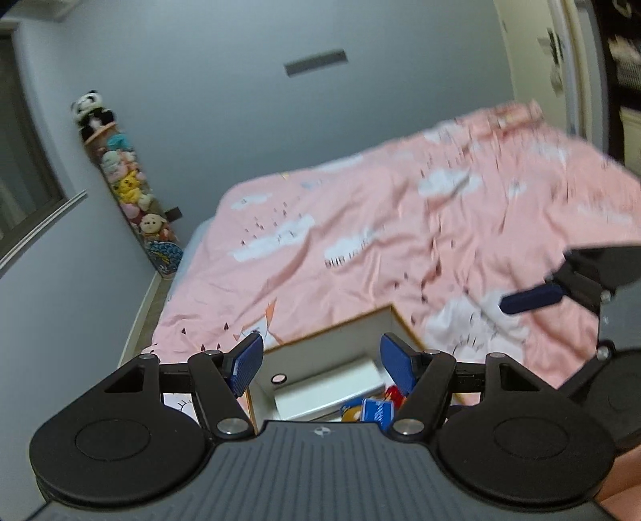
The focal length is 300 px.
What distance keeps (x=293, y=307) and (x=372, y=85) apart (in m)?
1.700

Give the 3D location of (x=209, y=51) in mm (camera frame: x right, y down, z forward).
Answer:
(-703, -1341, 1390)

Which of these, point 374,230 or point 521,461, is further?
point 374,230

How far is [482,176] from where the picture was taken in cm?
76.5

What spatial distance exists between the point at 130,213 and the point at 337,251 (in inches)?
69.45

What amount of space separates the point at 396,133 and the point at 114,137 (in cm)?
192.5

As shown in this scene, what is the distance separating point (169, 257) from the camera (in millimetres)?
1978

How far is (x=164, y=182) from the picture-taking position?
6.044 ft

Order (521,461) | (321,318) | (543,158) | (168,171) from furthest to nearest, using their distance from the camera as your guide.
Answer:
(168,171) → (543,158) → (321,318) → (521,461)

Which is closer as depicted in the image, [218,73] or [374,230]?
[374,230]

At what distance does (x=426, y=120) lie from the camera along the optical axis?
181.5 cm

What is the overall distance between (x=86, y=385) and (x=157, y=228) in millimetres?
1205

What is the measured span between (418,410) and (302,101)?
76.70 inches

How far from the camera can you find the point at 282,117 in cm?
171.9

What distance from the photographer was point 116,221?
1673 millimetres

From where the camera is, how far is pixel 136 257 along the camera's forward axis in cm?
180.7

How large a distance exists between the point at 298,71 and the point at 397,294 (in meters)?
1.683

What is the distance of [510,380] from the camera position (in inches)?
3.00

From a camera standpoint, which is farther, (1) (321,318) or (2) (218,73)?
(2) (218,73)

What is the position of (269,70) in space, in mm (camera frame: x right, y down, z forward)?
(-336, -1223, 1530)

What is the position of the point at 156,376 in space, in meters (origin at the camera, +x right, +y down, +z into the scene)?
(-0.050, 0.032, 0.076)

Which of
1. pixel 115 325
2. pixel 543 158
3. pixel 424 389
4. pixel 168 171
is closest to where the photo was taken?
pixel 424 389

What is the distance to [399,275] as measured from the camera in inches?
20.39
